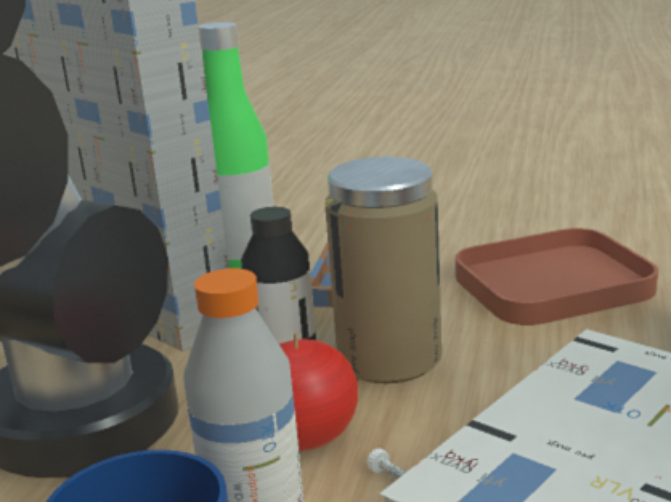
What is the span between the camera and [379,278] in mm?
655

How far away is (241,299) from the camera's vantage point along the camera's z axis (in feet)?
1.53

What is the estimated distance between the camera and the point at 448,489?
0.54 m

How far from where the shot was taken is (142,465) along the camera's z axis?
495 mm

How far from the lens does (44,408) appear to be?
2.054 feet

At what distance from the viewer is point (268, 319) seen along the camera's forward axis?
72.0 centimetres

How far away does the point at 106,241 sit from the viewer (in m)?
0.59
